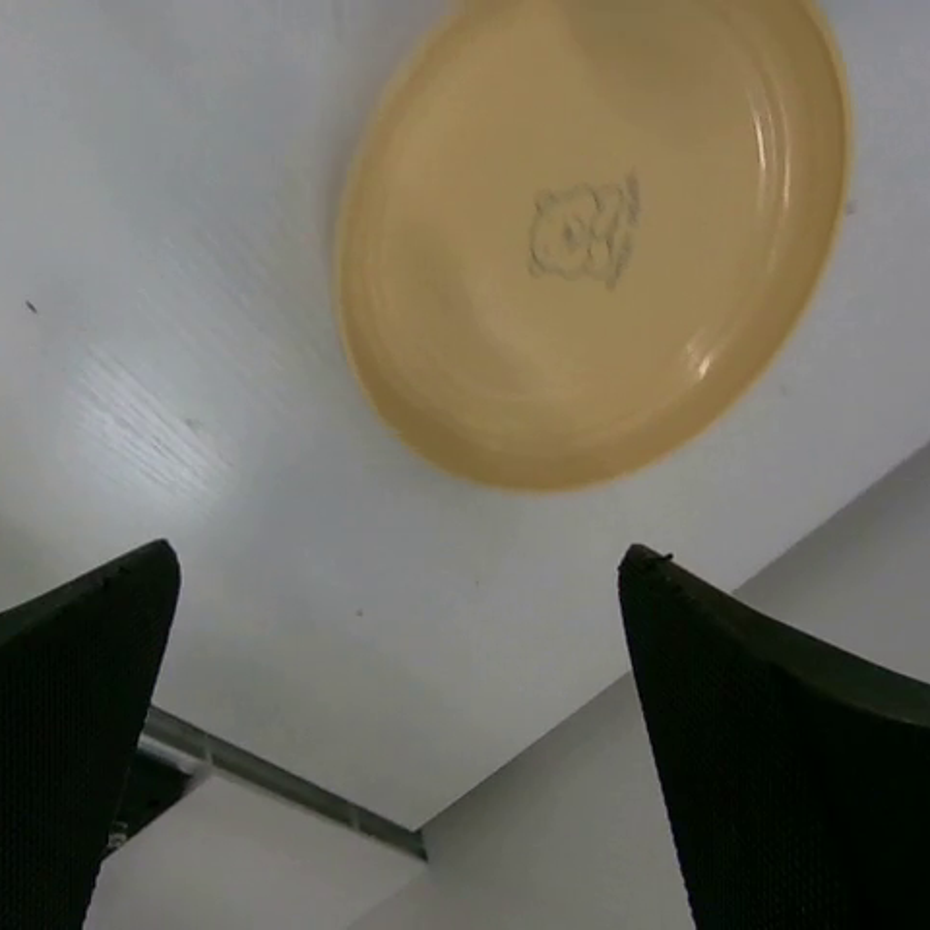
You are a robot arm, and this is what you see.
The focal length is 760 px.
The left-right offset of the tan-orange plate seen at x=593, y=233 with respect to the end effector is 7 centimetres to the right.
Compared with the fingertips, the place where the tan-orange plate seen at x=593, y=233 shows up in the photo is higher.
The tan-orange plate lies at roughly 28 centimetres from the camera.
